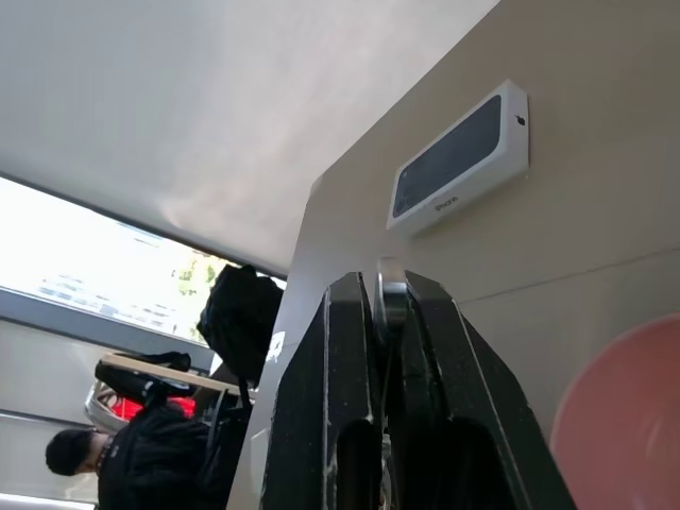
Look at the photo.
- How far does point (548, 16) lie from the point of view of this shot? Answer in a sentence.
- The depth is 41.5 cm.
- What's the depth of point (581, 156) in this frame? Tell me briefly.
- Depth: 31.9 cm.
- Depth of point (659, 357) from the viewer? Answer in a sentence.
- The depth is 19.2 cm.
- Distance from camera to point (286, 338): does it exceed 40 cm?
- Yes
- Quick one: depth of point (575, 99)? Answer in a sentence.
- Its depth is about 34.5 cm.
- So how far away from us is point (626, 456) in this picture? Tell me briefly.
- Looks like 20.9 cm.
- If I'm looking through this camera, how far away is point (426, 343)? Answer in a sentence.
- Its depth is about 6.8 cm.
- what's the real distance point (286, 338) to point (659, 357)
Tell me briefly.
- ~62.5 cm
